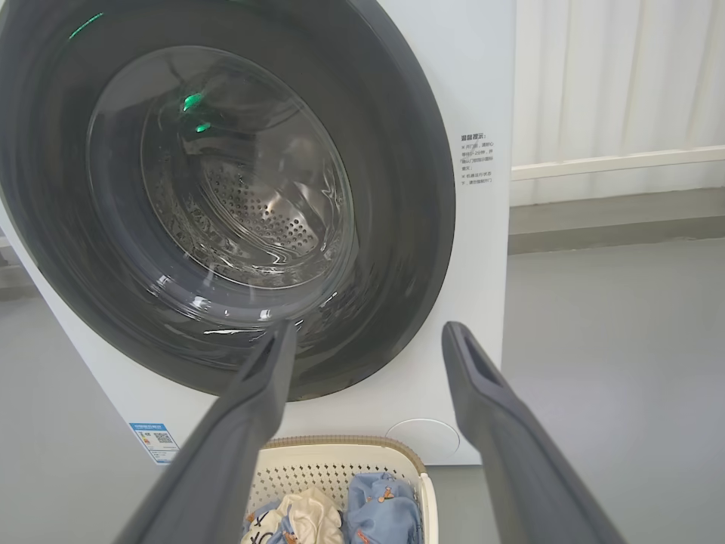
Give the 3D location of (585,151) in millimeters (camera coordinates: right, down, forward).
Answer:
(725, -391, 1240)

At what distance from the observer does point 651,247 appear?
3.723 ft

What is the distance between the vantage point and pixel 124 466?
0.674m

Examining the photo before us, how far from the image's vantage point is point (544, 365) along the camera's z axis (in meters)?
0.762

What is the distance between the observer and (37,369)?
103.4cm

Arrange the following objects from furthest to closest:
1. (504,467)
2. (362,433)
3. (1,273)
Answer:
(1,273) → (362,433) → (504,467)

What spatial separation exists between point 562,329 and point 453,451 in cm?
47.1

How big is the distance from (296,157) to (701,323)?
0.939 meters

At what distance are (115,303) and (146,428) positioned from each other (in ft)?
0.872

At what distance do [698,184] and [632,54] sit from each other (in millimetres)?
566

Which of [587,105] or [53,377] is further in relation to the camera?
[587,105]

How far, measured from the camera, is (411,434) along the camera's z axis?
0.533 m

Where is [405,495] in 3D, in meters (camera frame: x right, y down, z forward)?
(0.054, 0.278, 0.441)

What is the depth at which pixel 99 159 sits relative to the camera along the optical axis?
0.402 m

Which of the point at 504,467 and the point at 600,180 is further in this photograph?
the point at 600,180

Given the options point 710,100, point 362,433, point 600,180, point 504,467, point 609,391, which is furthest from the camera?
point 600,180

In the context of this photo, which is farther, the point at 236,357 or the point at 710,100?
the point at 710,100

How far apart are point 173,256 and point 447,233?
0.358 meters

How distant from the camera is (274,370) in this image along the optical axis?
3.56 inches

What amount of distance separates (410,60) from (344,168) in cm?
10.6

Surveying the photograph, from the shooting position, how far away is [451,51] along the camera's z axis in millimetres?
322

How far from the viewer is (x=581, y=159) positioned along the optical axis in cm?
123.3

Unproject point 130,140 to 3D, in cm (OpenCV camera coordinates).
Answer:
(-24.8, -14.0, 39.9)
